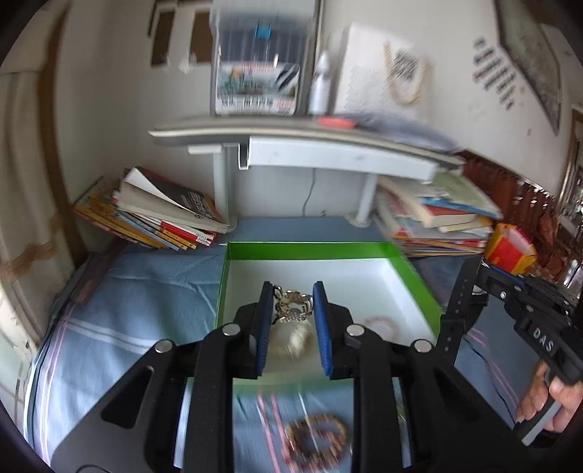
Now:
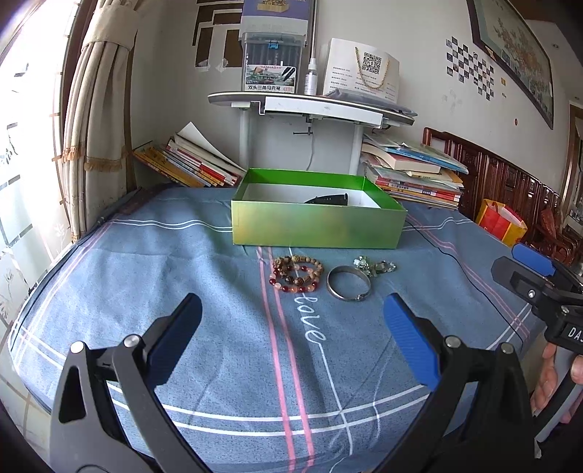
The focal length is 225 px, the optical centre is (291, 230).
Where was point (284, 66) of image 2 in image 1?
[280, 63]
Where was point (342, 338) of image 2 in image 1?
out of view
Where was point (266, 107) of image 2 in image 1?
[252, 158]
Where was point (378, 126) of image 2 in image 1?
[426, 181]
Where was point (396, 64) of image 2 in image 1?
[431, 69]
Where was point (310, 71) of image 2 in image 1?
[319, 74]
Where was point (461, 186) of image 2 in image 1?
[490, 231]
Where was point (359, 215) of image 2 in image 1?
hidden
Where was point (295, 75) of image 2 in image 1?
[297, 81]
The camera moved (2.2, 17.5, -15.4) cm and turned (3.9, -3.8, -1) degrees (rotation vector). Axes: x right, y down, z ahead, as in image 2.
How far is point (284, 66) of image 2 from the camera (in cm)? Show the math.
Same point in image 1: (280, 63)
Lens distortion: too large to triangulate
Depth by eye ~ 44.1 cm
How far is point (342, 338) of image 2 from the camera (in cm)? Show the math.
Same point in image 1: out of view, so can't triangulate
Depth by eye ~ 20.2 cm
